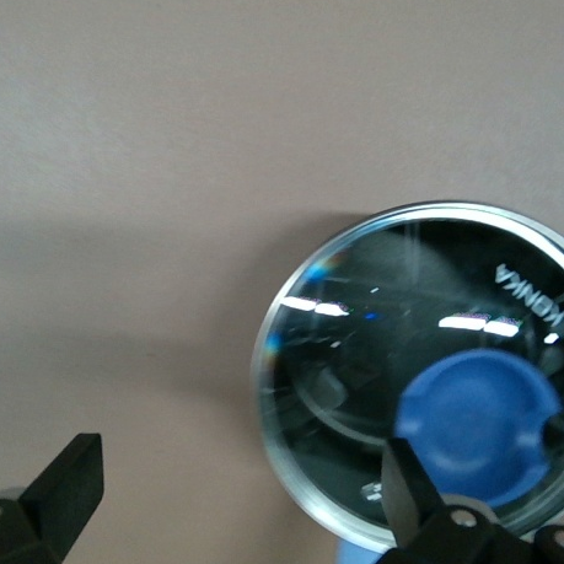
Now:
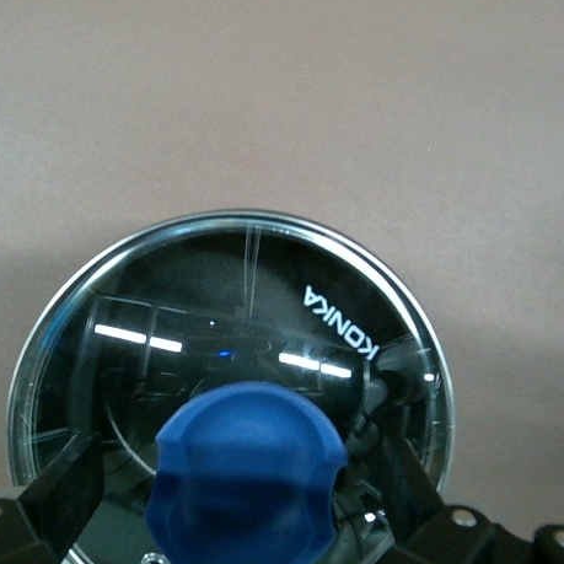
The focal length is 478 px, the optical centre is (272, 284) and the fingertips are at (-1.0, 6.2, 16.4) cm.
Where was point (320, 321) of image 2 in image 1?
[508, 295]
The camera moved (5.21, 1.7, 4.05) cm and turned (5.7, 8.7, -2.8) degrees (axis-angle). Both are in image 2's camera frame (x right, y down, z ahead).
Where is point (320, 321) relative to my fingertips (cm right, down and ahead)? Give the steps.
Same point in image 1: (508, 295)
Lens distortion: small
Without the rotation = (508, 295) rotated by (-5.7, -8.7, 2.8) degrees = (423, 350)
Parallax in x = 423 - 320 = 103 px
Pixels from centre = 423 - 272 = 151 px
Depth = (focal length · move right - pixels from centre · move ahead) / parallax = (478 · 5.21 - 151 · 4.05) / 103 = (2490.38 - 611.55) / 103 = 1878.83 / 103 = 18.2 cm
Right of the camera = (x - centre x) · depth / focal length = (320 - 272) · 18.2 / 478 = 1.8 cm
Down from the camera = (y - centre y) · depth / focal length = (321 - 284) · 18.2 / 478 = 1.4 cm
From the fingertips = (right, down, depth) - fingertips = (1.8, 1.4, 18.2) - (-1.0, 6.2, 16.4) = (2.8, -4.8, 1.8) cm
Between the fingers? no
